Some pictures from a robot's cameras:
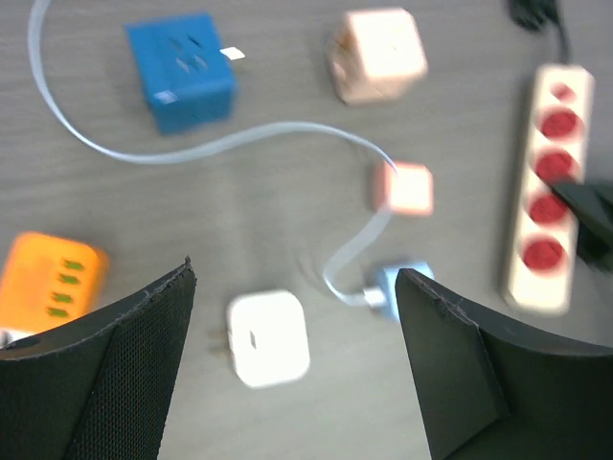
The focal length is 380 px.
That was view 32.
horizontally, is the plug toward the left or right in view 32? left
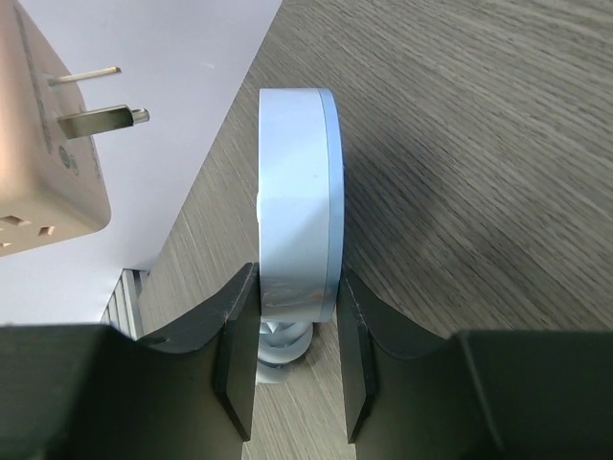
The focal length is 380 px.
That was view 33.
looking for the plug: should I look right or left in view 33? left
